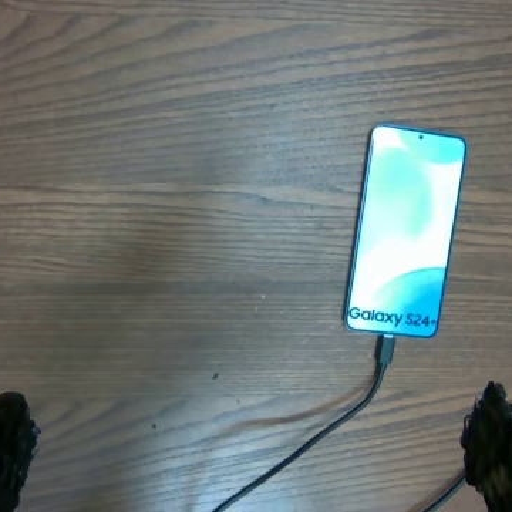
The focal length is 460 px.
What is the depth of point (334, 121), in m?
0.35
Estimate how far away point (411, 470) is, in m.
0.38
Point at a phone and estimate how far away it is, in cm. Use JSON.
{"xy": [417, 157], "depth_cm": 35.0}
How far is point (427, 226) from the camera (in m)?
0.36
